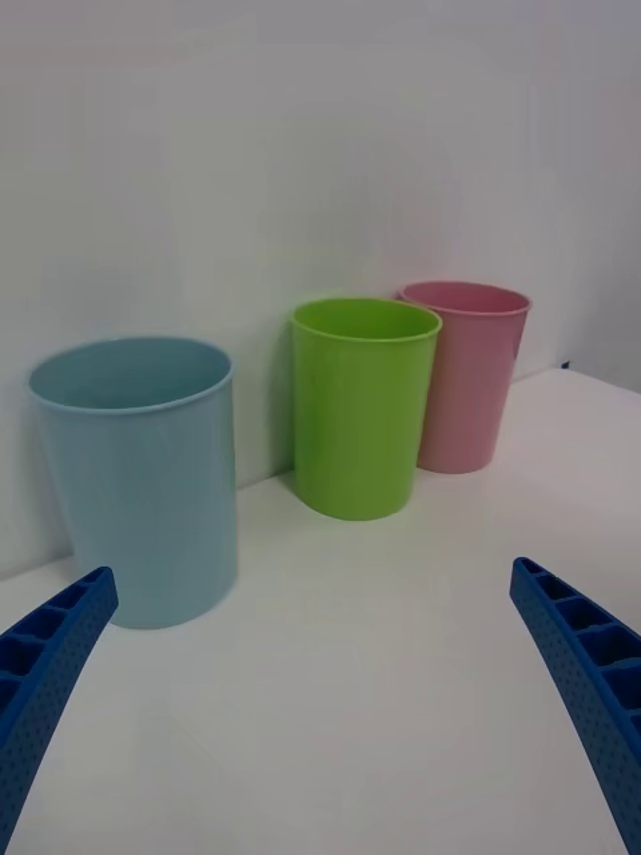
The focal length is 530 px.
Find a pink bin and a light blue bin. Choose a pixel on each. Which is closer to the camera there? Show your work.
Pink bin: at (480, 339), depth ≈ 61.6 cm
Light blue bin: at (140, 461), depth ≈ 38.5 cm
Comparison: 38.5 < 61.6
Closer to the camera: light blue bin
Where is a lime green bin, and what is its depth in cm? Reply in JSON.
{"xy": [359, 388], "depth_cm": 53.3}
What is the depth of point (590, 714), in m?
0.10
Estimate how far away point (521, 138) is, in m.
0.72
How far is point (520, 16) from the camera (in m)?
0.63
